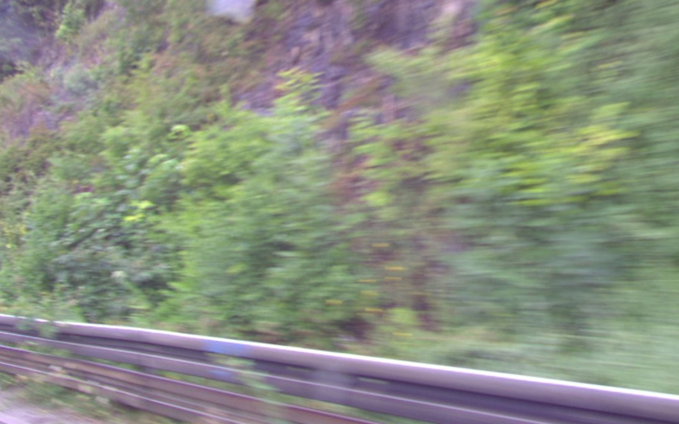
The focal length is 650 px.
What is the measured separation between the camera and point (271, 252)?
7865 mm

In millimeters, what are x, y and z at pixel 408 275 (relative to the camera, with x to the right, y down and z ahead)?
(733, 651, 6752)

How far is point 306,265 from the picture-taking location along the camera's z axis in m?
7.29

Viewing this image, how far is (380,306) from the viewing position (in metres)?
6.68

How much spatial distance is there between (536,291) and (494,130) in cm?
211

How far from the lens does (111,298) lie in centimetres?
1048

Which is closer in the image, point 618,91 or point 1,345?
point 618,91

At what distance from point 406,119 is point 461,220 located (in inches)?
123

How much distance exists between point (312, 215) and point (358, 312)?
48.4 inches

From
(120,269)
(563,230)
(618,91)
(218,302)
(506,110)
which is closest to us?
(563,230)

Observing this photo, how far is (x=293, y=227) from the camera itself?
7.77m

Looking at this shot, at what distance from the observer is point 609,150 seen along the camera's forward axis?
18.8ft

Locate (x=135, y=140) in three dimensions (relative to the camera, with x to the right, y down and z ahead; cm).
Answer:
(-375, -127, 1242)

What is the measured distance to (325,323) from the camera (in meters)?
6.66

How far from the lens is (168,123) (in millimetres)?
12913

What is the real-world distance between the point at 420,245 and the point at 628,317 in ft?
13.5

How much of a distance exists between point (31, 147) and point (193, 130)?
7807 millimetres

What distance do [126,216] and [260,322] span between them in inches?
175

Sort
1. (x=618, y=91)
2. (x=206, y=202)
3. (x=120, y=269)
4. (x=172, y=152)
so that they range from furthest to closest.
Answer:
(x=172, y=152), (x=206, y=202), (x=120, y=269), (x=618, y=91)

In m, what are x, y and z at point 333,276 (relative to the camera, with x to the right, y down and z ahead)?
(-0.05, 0.66, 6.87)

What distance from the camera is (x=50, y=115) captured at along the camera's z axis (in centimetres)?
1836

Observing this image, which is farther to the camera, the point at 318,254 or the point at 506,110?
the point at 318,254

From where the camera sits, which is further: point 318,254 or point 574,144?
point 318,254
